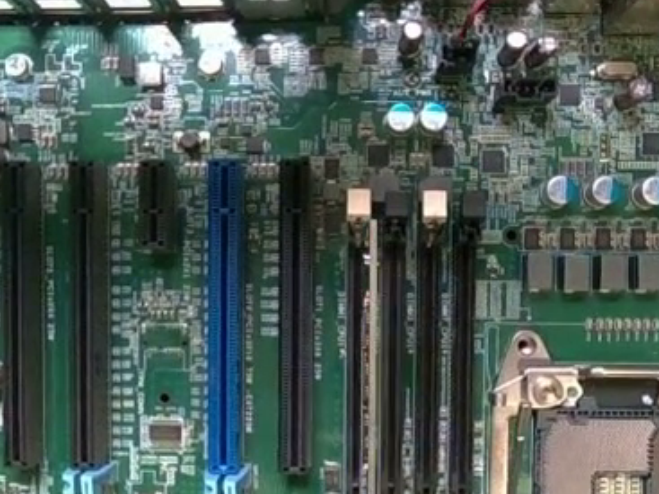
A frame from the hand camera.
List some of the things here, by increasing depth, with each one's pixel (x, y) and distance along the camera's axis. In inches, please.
black expansion slot: [158, 230], 8.0 in
black expansion slot: [297, 259], 8.0 in
black expansion slot: [88, 184], 8.0 in
black expansion slot: [22, 263], 8.2 in

